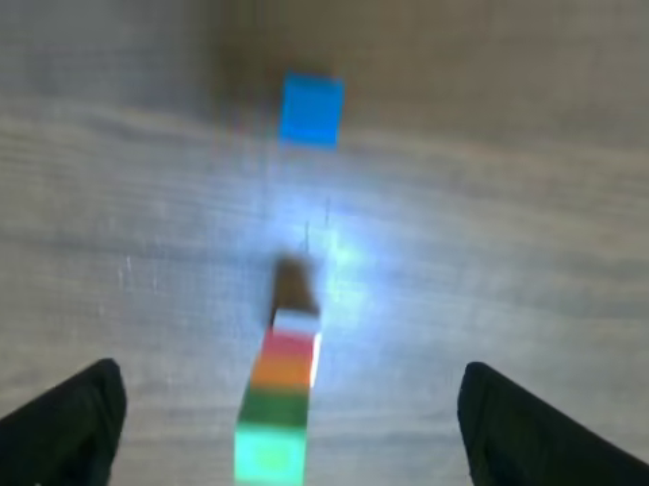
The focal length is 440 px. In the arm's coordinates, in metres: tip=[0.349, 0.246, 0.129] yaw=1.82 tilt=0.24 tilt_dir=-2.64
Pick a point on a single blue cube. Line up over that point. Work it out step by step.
Single blue cube: at (310, 110)
Going straight down, the gripper lands at: (311, 234)
Error right in the image ~ -0.002 m
Error up in the image ~ 0.064 m
Image right, in the arm's axes = (cos(yaw), sin(yaw)) = (cos(1.82), sin(1.82)) = (-0.247, 0.969)
Image up, in the arm's axes = (-sin(yaw), cos(yaw)) = (-0.969, -0.247)
Move = error right * image right + error up * image up = -0.002 * (-0.247, 0.969) + 0.064 * (-0.969, -0.247) = (-0.062, -0.018) m
New position = tip + move = (0.349, 0.246) + (-0.062, -0.018) = (0.287, 0.228) m
Length of the move = sqrt((-0.062)**2 + (-0.018)**2) = 0.065 m
Lined up already (within 0.02 m)? 0.065 >= 0.02, so no
